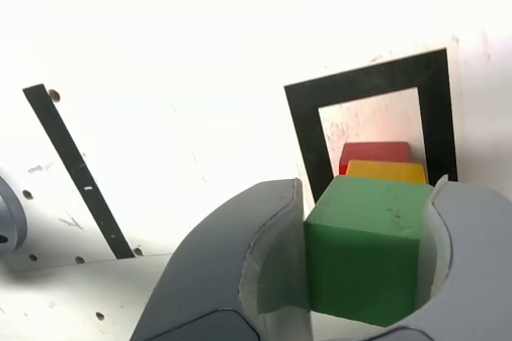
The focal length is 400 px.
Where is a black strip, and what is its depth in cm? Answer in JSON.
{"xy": [37, 97], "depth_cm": 28.5}
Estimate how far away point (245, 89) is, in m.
0.254
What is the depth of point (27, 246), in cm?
36.1
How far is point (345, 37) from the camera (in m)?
0.228
